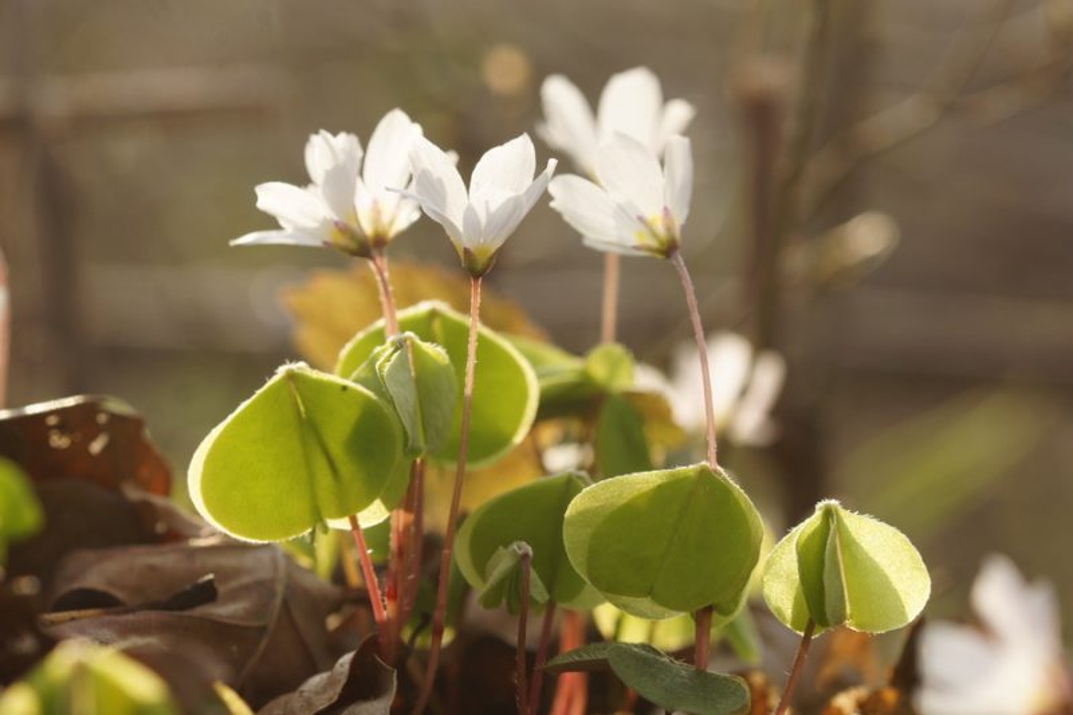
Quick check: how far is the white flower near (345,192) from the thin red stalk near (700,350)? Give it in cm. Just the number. 3.5
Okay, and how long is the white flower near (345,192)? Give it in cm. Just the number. 2.0
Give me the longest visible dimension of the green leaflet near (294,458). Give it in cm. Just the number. 1.8
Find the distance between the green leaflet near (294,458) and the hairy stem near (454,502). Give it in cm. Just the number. 1.5
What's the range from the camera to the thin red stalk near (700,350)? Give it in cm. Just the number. 17.8
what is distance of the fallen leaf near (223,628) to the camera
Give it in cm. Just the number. 18.7
